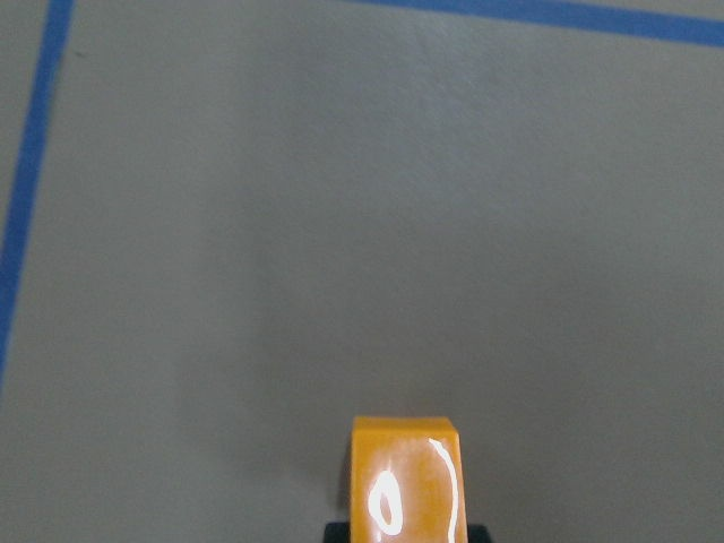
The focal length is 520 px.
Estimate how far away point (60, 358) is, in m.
0.185
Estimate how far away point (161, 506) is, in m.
0.180
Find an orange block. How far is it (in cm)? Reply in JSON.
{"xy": [408, 500], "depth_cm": 14.0}
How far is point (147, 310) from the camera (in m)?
0.186
